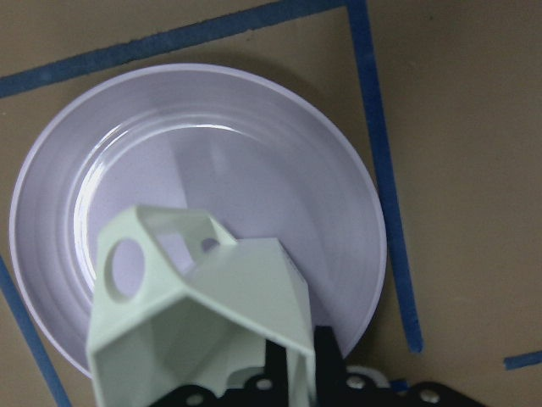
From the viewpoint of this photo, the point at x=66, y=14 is 20.0 centimetres away.
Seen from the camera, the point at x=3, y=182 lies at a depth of 22.6 centimetres.
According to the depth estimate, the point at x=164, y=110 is 20.8 centimetres from the camera.
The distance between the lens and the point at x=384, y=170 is 22.2 centimetres.
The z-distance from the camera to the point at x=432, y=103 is 21.2 centimetres.
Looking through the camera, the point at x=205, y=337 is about 20.6 centimetres away.
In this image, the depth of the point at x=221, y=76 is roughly 19.5 centimetres.
